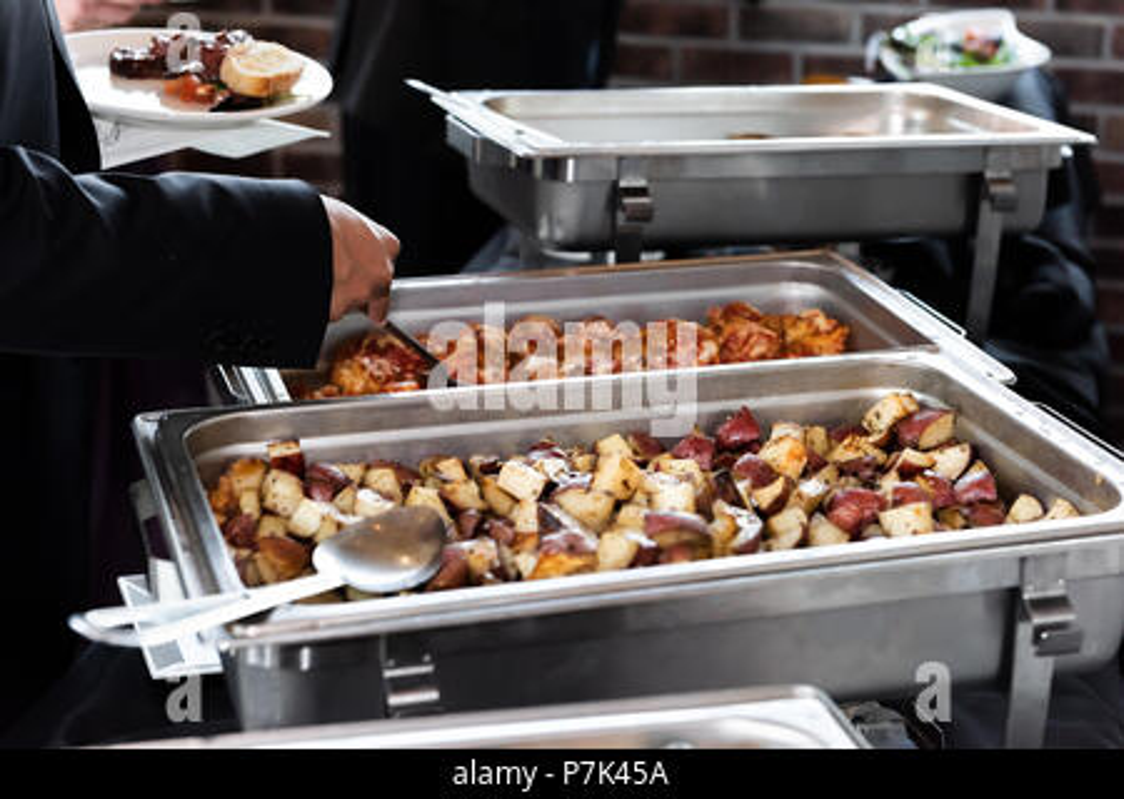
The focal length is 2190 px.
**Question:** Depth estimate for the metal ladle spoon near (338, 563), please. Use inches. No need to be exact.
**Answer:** It's about 53 in away.

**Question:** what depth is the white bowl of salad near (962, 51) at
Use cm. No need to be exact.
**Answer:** Close to 243 cm.

